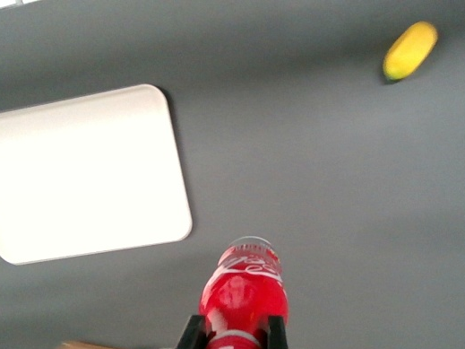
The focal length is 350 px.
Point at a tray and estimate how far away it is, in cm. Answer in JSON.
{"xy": [79, 174], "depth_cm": 59.0}
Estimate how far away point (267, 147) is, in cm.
56.0
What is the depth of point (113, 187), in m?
0.590
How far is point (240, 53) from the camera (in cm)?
53.6
